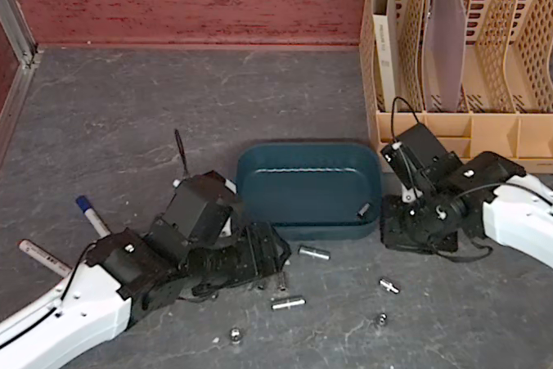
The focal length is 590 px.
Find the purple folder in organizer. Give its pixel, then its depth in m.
(442, 83), 1.171 m
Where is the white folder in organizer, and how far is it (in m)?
(384, 35), 0.883 m
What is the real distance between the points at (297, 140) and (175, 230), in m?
0.496
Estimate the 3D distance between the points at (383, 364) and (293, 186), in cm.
32.2
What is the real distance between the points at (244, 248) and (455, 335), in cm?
37.5
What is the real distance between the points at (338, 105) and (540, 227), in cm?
62.3
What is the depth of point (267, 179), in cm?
103.9
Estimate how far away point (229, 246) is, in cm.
72.8
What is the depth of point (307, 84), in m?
1.173
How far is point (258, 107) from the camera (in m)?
1.139
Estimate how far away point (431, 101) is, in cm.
114.9
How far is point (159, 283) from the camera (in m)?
0.573
